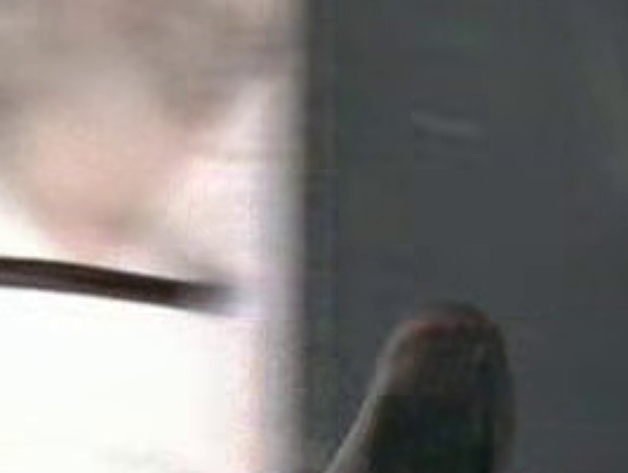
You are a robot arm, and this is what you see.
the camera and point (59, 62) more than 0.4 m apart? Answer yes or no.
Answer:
Yes.
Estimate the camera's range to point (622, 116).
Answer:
0.310 m.
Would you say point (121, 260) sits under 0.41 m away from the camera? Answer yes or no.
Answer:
No.
